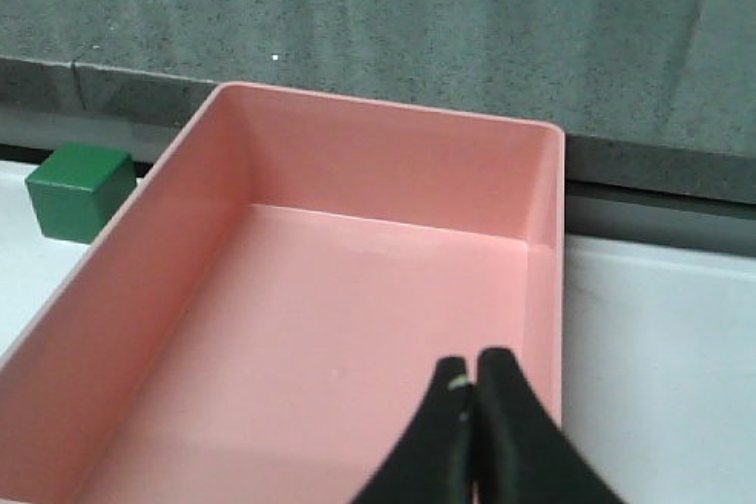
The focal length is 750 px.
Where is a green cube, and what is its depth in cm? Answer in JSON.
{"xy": [83, 183], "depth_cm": 50.6}
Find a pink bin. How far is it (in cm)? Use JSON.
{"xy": [226, 366], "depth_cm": 44.6}
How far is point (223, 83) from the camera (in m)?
0.512
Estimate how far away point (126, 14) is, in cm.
59.6
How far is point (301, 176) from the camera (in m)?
0.552
